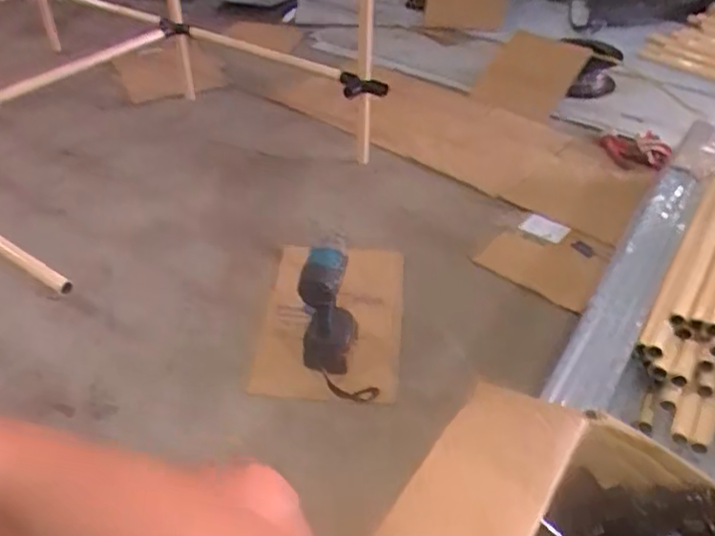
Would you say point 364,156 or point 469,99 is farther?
point 469,99

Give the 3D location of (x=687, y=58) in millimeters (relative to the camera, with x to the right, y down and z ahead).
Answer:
(1224, -776, 2359)

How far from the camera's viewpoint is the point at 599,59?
193.4 cm

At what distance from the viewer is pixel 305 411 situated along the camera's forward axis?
1.061 m

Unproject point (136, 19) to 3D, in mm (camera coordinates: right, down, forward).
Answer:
(-641, -720, 1843)

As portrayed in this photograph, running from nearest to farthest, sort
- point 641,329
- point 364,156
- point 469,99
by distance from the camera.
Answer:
point 641,329 → point 364,156 → point 469,99

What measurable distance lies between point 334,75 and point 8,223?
84.6cm

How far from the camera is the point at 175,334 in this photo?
46.55 inches

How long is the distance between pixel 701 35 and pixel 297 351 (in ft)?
6.737

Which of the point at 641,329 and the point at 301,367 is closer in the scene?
the point at 641,329

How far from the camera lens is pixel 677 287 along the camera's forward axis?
105.1 cm

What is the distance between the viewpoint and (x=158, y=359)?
1.169m

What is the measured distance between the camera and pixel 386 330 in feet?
3.975

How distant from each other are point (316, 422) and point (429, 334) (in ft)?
1.318

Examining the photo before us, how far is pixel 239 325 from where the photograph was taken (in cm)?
121.1

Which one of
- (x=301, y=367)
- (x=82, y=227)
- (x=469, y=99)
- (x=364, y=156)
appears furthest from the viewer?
(x=469, y=99)

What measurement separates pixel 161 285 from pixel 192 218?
164 millimetres

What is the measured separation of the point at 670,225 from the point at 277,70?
1.035m

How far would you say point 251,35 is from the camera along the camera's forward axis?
64.35 inches

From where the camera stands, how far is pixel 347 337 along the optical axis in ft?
3.649

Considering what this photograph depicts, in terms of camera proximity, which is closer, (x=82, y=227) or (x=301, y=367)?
(x=301, y=367)

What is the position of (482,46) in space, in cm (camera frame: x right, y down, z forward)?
(50.7, -90.1, 258.3)

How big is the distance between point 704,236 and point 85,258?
1.230m
